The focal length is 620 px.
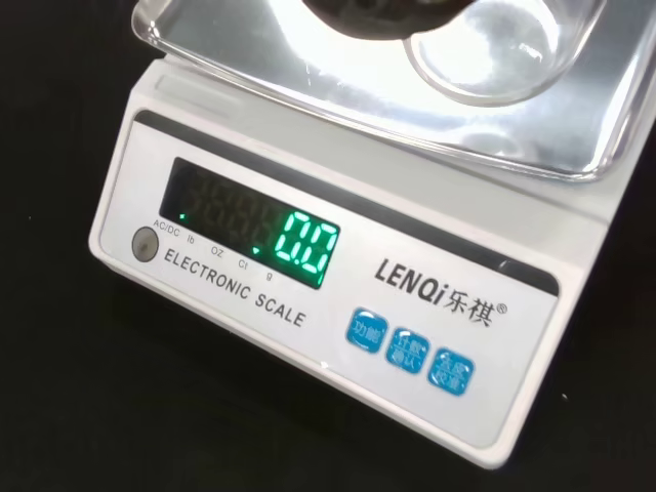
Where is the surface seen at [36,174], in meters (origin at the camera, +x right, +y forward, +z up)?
(-0.147, 0.315, 0.036)

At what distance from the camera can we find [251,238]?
9.52 inches

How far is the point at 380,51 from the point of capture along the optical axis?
0.764 feet

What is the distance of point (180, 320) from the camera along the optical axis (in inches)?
10.68

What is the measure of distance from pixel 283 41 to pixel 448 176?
0.08 m

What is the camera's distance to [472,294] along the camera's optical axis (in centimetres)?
21.1

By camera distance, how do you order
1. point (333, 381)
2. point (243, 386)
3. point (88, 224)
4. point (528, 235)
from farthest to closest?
point (88, 224)
point (243, 386)
point (333, 381)
point (528, 235)

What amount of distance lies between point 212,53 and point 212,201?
56 millimetres

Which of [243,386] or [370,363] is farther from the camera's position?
[243,386]

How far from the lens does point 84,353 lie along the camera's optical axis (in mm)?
272

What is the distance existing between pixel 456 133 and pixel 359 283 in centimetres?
6.3

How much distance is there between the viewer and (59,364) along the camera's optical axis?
10.69 inches

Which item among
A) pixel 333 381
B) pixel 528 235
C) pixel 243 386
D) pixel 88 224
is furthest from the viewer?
pixel 88 224

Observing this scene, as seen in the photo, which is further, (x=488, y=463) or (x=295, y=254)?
(x=295, y=254)

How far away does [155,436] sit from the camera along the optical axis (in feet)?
0.83

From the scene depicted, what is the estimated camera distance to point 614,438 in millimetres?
226

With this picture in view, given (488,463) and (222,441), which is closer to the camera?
(488,463)

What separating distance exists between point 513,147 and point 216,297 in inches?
4.92

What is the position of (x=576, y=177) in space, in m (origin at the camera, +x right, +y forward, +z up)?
(0.079, 0.202, 0.022)

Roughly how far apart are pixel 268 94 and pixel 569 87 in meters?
0.11

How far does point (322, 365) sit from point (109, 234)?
4.28 inches

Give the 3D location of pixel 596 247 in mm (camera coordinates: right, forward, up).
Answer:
(85, 202, 0)

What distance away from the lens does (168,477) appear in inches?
9.65
